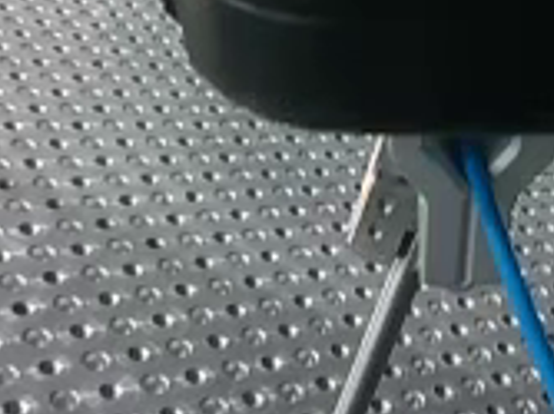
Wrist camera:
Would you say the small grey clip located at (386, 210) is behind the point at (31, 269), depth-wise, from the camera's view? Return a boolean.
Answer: False
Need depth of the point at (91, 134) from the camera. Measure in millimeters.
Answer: The camera is 443 millimeters from the point at (91, 134).
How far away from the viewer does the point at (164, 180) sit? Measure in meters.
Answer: Around 0.428 meters.
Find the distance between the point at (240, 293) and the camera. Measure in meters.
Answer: Around 0.377 meters.
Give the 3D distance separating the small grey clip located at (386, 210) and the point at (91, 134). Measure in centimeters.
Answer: Somewhere around 24.7 centimeters.
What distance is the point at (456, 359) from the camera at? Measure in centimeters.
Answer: It's roughly 37.9 centimeters from the lens.
